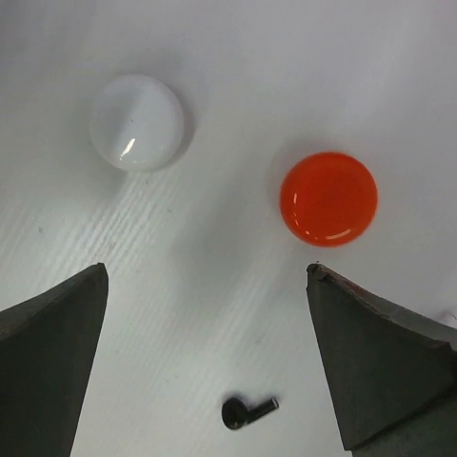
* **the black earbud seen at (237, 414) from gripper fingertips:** 11 centimeters
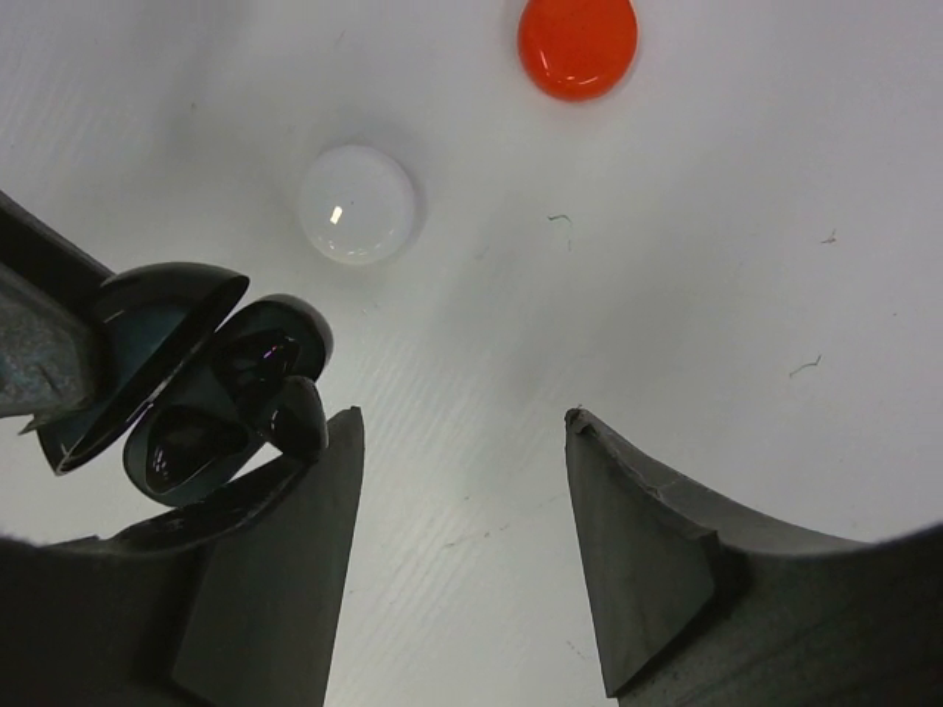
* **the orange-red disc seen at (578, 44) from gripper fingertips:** 17 centimeters
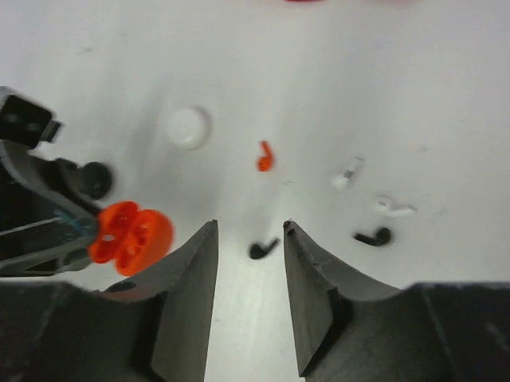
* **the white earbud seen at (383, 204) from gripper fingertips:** 17 centimeters
